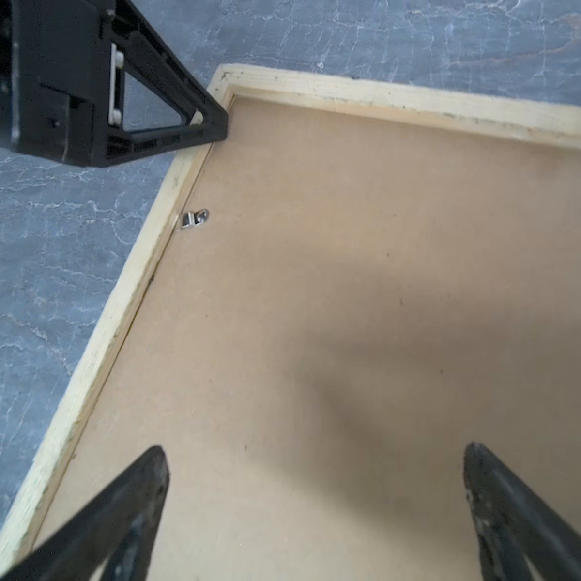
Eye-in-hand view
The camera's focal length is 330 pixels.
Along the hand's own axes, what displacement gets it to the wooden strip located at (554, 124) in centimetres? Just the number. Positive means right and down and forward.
(+11.3, -7.9, +10.4)
